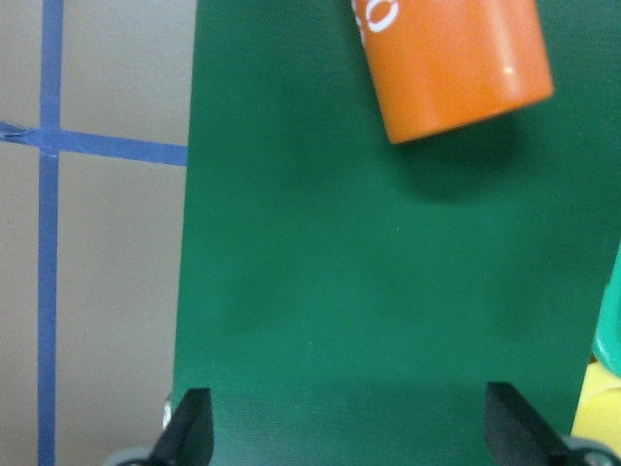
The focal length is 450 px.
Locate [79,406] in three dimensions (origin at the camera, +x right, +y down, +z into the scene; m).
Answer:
(-0.130, 0.096, 0.250)

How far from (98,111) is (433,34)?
172mm

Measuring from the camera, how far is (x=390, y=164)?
152mm

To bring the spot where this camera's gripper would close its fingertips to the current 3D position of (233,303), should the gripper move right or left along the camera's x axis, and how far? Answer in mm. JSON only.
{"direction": "left", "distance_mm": 40}

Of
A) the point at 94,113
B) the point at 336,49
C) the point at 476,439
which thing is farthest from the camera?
the point at 94,113

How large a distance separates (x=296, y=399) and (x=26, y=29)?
213 millimetres

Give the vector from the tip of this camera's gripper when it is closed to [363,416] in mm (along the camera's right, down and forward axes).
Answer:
(7, 11, 9)

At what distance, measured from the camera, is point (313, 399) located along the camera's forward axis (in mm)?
169

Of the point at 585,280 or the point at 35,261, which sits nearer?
the point at 585,280

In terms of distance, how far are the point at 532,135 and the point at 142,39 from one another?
0.18 m

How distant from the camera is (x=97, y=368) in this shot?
246mm

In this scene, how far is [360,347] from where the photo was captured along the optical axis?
6.46 inches

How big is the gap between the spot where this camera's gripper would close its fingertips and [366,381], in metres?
0.01

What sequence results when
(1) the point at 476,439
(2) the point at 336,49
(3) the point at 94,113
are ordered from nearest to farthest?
1. (2) the point at 336,49
2. (1) the point at 476,439
3. (3) the point at 94,113

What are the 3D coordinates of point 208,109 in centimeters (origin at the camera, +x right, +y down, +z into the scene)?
(-3.5, -4.1, 15.0)

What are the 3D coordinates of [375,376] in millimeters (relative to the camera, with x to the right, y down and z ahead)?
(23, 53, 166)

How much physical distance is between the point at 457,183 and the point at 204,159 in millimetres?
86

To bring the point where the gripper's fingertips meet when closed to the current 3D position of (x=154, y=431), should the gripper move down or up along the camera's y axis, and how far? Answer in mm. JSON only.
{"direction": "down", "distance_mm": 53}

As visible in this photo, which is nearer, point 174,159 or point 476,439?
point 476,439

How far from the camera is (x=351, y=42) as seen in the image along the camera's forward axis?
14.6cm

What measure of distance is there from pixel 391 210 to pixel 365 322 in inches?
1.64

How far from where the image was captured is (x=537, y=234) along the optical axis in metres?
0.15

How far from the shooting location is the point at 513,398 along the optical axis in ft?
0.43

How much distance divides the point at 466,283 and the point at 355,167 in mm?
56

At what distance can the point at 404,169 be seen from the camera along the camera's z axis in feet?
0.50

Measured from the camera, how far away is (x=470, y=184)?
0.15m
